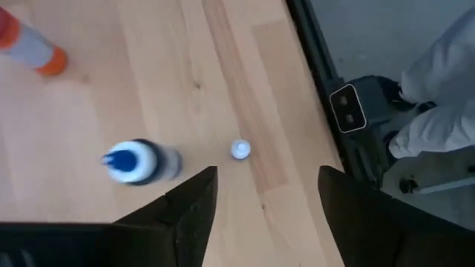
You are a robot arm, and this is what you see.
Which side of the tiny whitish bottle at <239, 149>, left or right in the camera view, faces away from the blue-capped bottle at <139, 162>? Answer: right
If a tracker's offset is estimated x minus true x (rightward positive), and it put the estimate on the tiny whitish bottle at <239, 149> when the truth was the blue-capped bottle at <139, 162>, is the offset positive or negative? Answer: positive
